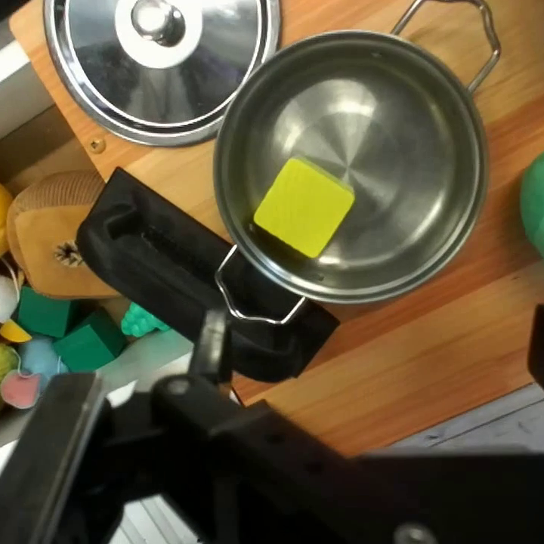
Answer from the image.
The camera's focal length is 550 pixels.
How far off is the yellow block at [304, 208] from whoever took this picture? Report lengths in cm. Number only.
22.9
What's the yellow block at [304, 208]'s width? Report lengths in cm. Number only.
3.2
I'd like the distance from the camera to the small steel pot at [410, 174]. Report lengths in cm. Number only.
24.5
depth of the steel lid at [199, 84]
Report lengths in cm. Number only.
24.5
